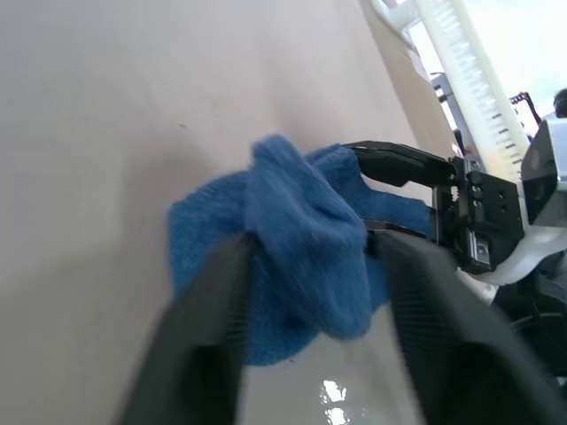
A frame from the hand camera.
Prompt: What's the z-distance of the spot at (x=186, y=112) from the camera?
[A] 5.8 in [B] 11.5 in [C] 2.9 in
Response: [A] 5.8 in

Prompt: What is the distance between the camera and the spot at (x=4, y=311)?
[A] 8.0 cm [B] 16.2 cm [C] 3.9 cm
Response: [A] 8.0 cm

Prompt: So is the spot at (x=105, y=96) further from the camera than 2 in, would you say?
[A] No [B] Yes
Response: [B] Yes

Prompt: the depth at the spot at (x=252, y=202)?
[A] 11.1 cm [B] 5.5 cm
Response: [A] 11.1 cm

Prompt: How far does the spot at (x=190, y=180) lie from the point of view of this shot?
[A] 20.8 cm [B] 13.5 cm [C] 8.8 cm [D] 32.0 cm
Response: [B] 13.5 cm

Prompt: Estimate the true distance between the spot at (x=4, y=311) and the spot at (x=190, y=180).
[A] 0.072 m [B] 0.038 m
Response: [A] 0.072 m

